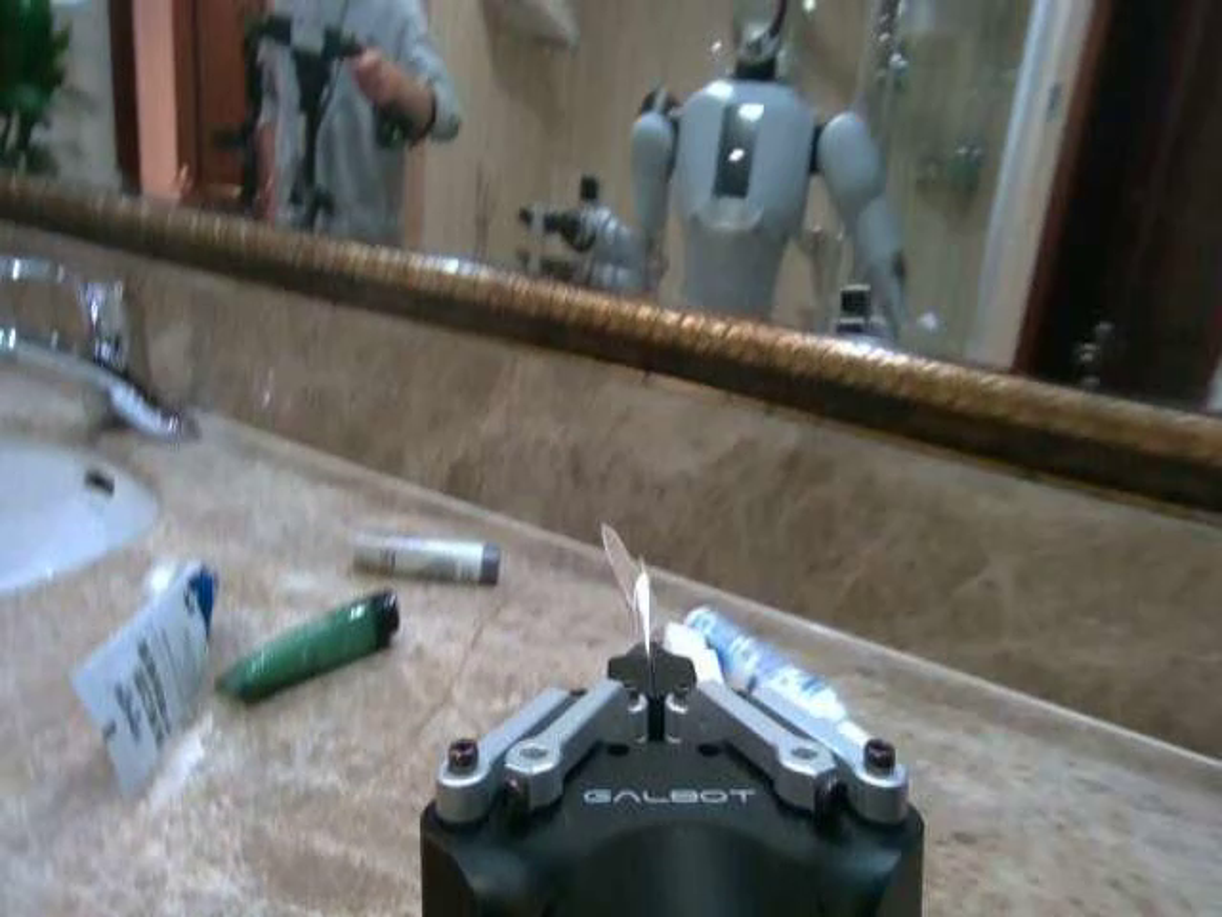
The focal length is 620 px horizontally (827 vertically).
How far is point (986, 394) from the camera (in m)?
0.452
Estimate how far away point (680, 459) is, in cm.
53.9
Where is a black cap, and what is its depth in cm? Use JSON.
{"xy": [388, 614], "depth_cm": 39.8}
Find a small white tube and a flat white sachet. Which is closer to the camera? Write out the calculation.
Small white tube: at (424, 558), depth ≈ 48.7 cm
Flat white sachet: at (146, 671), depth ≈ 29.9 cm
Depths: 29.9 < 48.7
Answer: flat white sachet
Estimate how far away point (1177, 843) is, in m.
0.363
